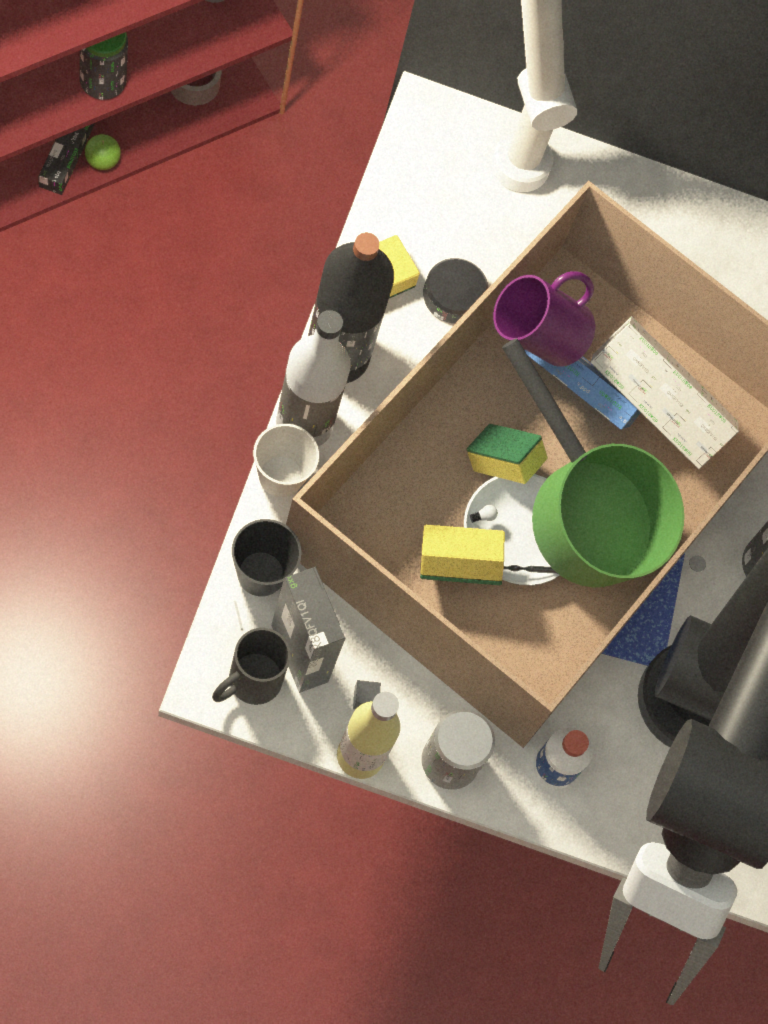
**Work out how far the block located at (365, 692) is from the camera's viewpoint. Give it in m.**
2.64m

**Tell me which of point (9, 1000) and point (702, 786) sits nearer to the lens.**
Point (702, 786)

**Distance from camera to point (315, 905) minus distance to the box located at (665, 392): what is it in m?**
0.69m

